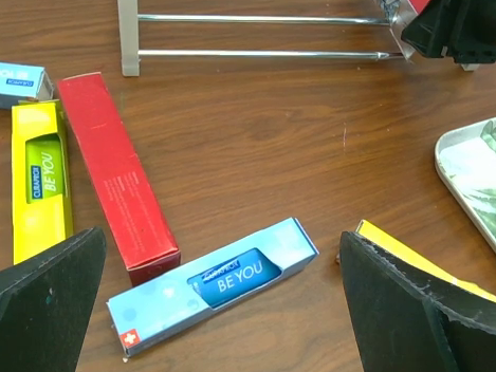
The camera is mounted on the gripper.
Moving the red box @ (144, 239) over to the yellow box @ (40, 184) requires a horizontal shift in the frame to the left.
To align with the gripper, the blue box @ (200, 289) must be shifted in the image frame to the right.
In this shot, the vertical image direction of the yellow box @ (40, 184) with respect to the blue box @ (200, 289) is up.
